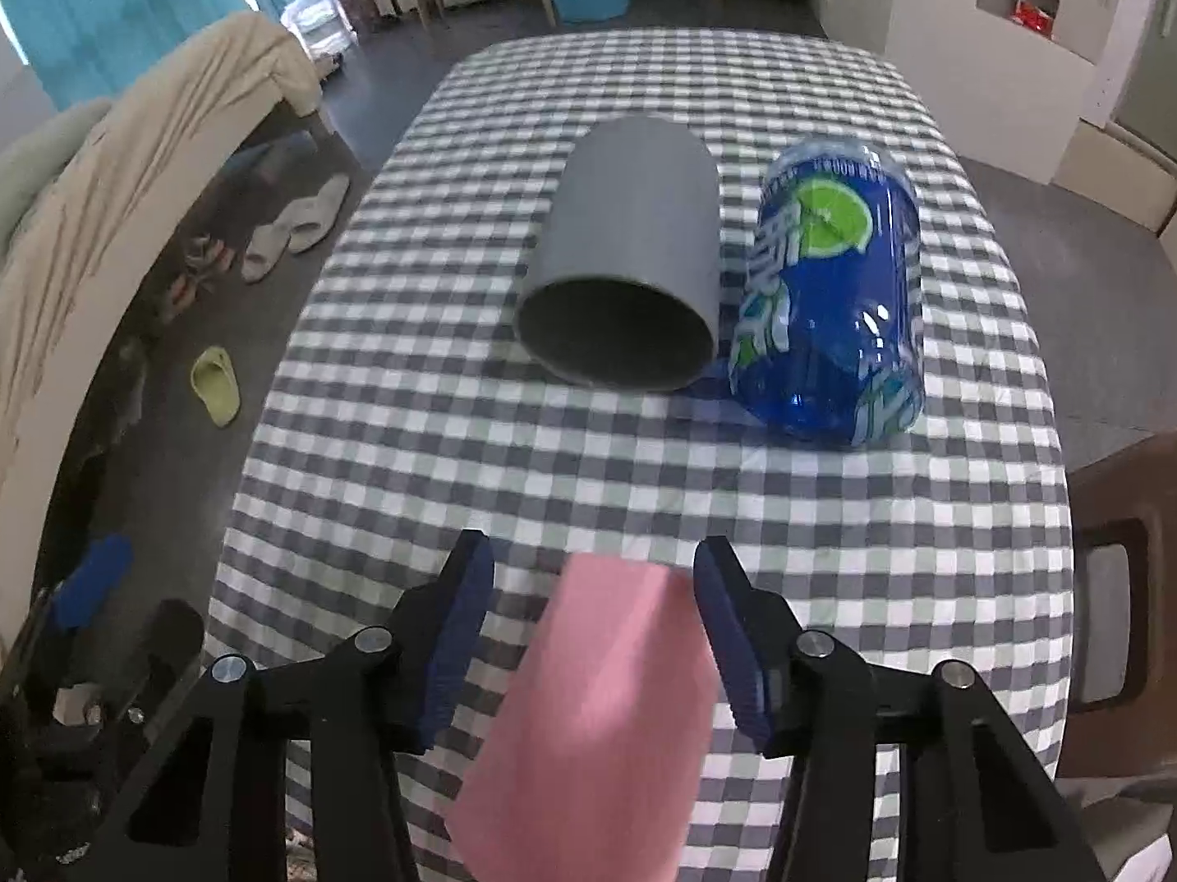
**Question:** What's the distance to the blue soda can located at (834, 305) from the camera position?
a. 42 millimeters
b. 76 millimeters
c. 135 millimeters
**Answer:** c

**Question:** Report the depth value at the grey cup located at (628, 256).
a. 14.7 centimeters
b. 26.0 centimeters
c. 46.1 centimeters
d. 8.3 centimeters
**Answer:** a

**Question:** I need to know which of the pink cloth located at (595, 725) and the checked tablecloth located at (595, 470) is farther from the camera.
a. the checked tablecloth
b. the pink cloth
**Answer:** a

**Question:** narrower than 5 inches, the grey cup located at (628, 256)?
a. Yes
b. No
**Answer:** a

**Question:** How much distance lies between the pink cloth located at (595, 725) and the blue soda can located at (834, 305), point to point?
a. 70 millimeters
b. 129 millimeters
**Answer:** b

